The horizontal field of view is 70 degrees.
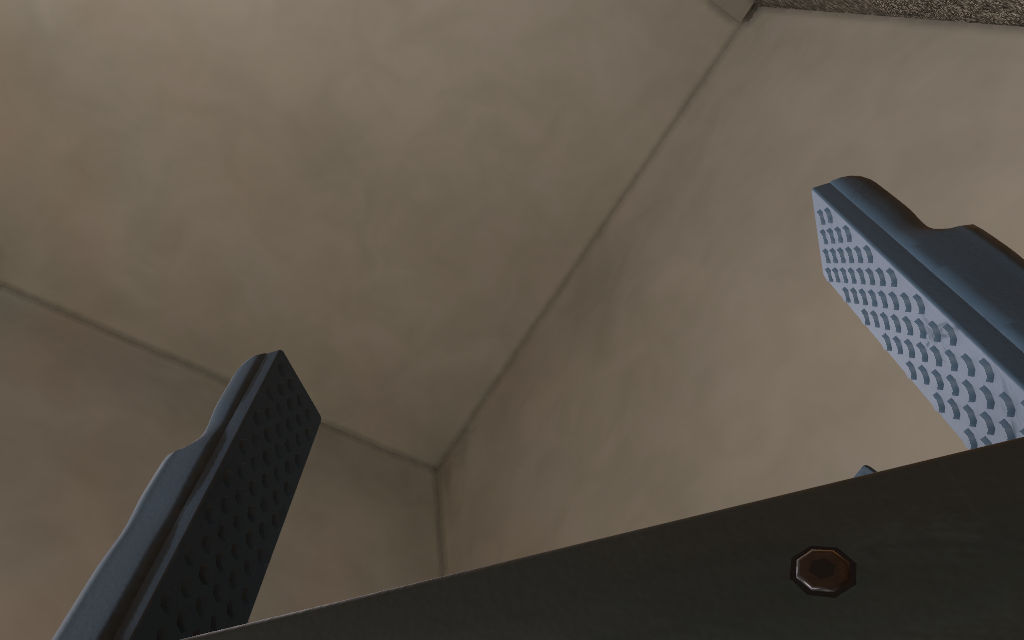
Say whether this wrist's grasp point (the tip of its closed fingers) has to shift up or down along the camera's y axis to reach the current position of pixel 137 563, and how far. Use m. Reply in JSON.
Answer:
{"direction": "down", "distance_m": 0.037}

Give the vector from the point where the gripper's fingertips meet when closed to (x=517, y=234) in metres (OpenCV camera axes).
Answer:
(0.027, -0.529, 4.405)

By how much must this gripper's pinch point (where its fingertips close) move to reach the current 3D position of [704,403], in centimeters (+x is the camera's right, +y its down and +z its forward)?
(76.3, 33.6, 278.6)

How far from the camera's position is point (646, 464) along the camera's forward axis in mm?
3086

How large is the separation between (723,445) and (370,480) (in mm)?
2634

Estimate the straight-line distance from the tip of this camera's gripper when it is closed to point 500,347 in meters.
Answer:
4.723

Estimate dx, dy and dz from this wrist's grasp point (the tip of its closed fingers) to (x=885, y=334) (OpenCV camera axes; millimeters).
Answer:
(55, 4, -32)

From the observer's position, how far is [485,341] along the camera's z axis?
15.868 ft

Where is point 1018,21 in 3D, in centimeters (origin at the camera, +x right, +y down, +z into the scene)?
(164.8, -97.1, 239.0)

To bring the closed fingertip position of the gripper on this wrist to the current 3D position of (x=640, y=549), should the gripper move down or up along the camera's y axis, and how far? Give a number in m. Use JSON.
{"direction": "down", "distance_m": 0.021}

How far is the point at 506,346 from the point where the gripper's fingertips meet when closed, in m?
4.726

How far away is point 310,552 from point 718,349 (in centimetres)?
234.4

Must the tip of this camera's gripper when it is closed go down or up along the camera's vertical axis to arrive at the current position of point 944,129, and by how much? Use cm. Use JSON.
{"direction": "up", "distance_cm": 64.6}

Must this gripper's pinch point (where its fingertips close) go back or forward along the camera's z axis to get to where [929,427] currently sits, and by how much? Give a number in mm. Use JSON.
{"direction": "forward", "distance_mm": 1882}

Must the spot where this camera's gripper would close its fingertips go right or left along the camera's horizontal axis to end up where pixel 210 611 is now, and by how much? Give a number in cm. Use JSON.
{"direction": "left", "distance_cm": 5.2}

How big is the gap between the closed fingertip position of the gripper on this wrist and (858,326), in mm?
2542

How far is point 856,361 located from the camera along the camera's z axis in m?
2.365

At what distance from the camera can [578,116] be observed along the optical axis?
169.52 inches

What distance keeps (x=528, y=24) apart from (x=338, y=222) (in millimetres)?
1569

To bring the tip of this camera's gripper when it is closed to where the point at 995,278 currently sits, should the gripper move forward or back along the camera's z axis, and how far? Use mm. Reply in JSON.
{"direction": "back", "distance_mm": 55}
